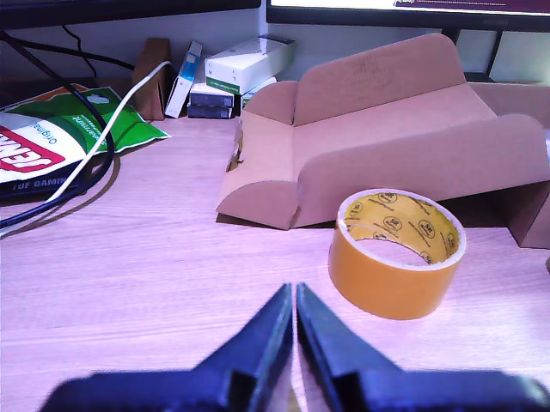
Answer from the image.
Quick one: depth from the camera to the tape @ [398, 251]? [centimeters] 30.4
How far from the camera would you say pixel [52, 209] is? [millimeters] 341
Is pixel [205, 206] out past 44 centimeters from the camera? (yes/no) No
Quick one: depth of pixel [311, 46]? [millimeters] 586
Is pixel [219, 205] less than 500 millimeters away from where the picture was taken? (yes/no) Yes
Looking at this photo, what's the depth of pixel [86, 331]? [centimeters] 24.8
